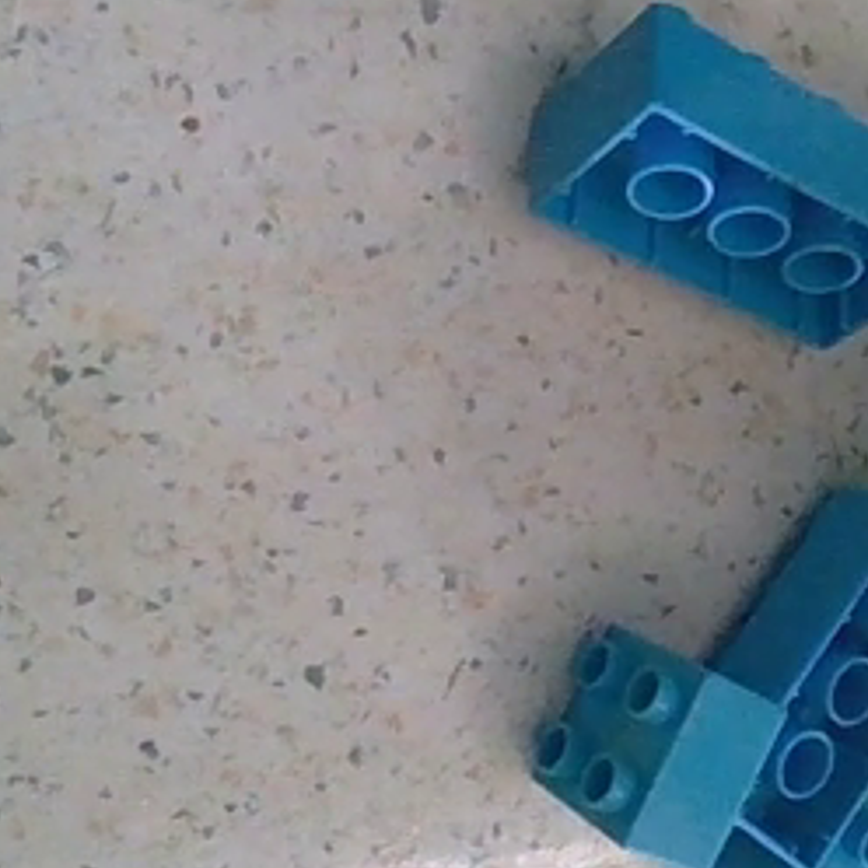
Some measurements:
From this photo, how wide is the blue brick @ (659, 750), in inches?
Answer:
1.3 in
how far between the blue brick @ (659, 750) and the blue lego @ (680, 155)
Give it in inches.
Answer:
Looks like 3.7 in.
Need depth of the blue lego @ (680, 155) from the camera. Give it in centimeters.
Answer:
19.9 cm or so.
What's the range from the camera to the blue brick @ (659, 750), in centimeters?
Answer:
About 22.2 cm from the camera.
